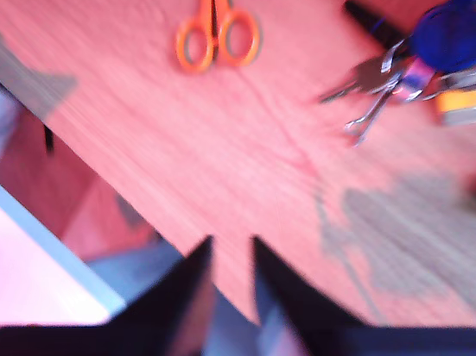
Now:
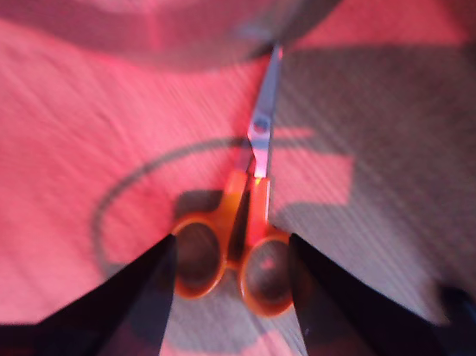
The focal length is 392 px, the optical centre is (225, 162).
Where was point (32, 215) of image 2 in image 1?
[113, 62]
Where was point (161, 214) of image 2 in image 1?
[176, 33]
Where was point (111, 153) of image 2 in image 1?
[143, 9]
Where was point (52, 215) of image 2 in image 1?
[122, 58]
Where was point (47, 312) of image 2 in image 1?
[132, 116]
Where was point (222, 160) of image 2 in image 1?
out of view
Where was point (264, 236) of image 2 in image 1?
[230, 16]
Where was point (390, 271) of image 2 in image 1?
[312, 8]
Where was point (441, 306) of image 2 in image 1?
[351, 17]
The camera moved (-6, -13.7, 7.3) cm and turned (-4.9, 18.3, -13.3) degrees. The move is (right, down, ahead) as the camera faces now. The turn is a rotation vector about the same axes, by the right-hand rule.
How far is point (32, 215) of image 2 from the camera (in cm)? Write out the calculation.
Same point in image 1: (113, 62)
Lens distortion: small
Without the rotation = (113, 62) rotated by (4.9, -18.3, 13.3) degrees = (-9, -37)
Shift in y = -37 − 215 = -252 px
Pixels from centre = -37 − 162 = -199 px
Depth = (focal length × move down − pixels from centre × move ahead) ÷ shift = (392 × (-13.7) − (-199) × 7.3) ÷ (-252) = (-5370.4 − (-1452.7)) ÷ (-252) = -3917.7 ÷ (-252) = 15.5 cm
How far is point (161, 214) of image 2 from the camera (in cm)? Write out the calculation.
Same point in image 1: (176, 33)
Lens distortion: small
Without the rotation = (176, 33) rotated by (4.9, -18.3, 13.3) degrees = (76, -43)
Shift in y = -43 − 214 = -257 px
Pixels from centre = -43 − 162 = -205 px
Depth = (focal length × move down − pixels from centre × move ahead) ÷ shift = (392 × (-13.7) − (-205) × 7.3) ÷ (-257) = (-5370.4 − (-1496.5)) ÷ (-257) = -3873.9 ÷ (-257) = 15.1 cm
